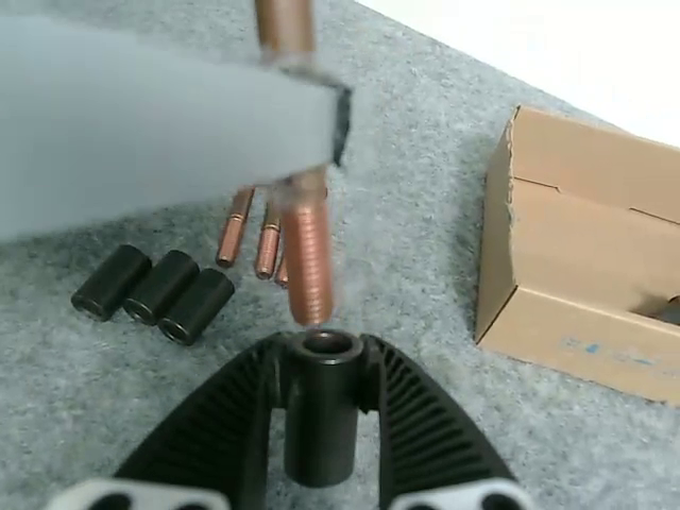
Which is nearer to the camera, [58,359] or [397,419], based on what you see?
[397,419]

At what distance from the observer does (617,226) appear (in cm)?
31.6

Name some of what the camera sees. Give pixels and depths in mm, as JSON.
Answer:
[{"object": "sleeve", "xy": [321, 420], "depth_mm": 116}]

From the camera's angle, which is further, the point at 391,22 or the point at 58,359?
the point at 391,22

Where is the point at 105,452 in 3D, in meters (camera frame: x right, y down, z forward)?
(-0.092, 0.074, 0.179)

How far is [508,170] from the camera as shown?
26.2cm

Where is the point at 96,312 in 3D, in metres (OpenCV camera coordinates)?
(-0.111, 0.025, 0.210)

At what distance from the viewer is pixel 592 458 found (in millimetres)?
209

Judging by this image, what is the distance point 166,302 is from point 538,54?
1.229 feet

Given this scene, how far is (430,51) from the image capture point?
449 mm

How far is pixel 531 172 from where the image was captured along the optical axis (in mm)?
325

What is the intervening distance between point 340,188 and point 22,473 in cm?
20.8

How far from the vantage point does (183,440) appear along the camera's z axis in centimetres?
8.4

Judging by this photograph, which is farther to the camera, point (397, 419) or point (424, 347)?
point (424, 347)

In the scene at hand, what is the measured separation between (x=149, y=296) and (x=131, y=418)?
0.05 meters

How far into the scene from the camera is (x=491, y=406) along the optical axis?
217 millimetres

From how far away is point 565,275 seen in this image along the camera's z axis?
279 millimetres

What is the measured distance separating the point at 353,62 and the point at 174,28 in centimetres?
15.0
